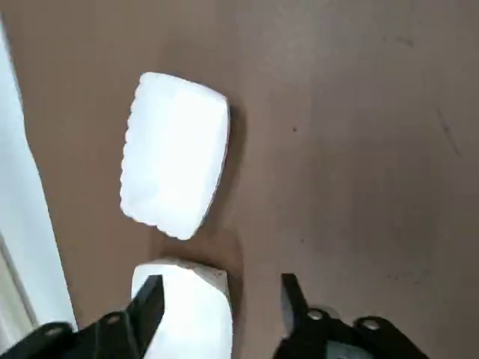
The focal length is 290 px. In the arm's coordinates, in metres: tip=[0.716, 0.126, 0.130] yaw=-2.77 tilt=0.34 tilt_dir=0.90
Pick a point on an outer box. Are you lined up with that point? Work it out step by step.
Outer box: pixel (188, 307)
Where the gripper would land: (270, 204)
Offset right in the image ≈ -0.071 m
Offset up in the image ≈ -0.100 m
Image right, in the arm's axes = (cos(yaw), sin(yaw)) = (cos(-2.77), sin(-2.77)) = (-0.932, -0.363)
Image up, in the arm's axes = (-sin(yaw), cos(yaw)) = (0.363, -0.932)
Move = offset right · image right + offset up · image up = -0.071 · (-0.932, -0.363) + (-0.100) · (0.363, -0.932) = (0.030, 0.119) m
Goal = tip + move = (0.716, 0.126) + (0.030, 0.119) = (0.746, 0.245) m
Distance to move = √(0.030² + 0.119²) = 0.123 m
Lined up (within 0.02 m)? 0.123 ≥ 0.02, so no
